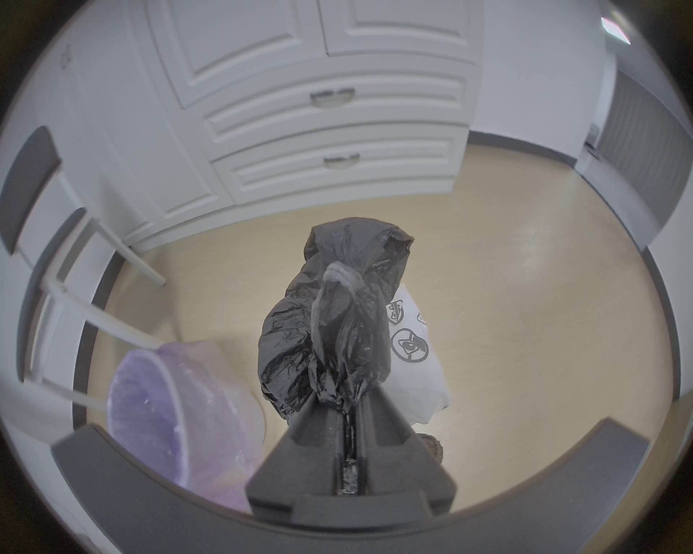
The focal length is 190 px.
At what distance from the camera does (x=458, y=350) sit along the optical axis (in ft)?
1.165

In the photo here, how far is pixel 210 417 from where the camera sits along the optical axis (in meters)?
0.154

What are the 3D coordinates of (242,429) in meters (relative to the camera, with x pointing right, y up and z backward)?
(-0.136, -0.199, -0.183)

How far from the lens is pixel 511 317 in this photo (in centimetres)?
36.8

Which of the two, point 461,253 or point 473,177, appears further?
point 473,177

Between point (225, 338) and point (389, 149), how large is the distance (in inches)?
27.59

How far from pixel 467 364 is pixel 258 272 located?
1.938ft

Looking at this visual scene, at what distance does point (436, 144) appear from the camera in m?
0.459

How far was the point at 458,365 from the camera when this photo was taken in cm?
33.8

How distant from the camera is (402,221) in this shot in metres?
0.569

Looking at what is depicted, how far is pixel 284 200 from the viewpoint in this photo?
0.626 m

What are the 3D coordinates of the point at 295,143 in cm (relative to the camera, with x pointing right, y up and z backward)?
(-14.2, 37.5, -44.4)

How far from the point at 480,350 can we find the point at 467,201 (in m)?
0.541

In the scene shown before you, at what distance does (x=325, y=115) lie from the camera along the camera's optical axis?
38.4cm

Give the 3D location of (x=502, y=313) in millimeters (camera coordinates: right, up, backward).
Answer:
(387, -91, -378)

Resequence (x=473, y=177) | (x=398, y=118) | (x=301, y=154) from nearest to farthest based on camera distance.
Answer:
(x=398, y=118) < (x=301, y=154) < (x=473, y=177)

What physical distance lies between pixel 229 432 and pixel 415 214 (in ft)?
2.252

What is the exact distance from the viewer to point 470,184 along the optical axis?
2.160 ft

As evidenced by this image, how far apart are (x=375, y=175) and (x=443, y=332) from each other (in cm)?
50.3

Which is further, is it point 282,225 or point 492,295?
point 282,225

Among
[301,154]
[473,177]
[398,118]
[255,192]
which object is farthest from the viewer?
[473,177]

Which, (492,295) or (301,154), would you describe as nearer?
(492,295)

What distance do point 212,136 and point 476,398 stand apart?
35.96 inches
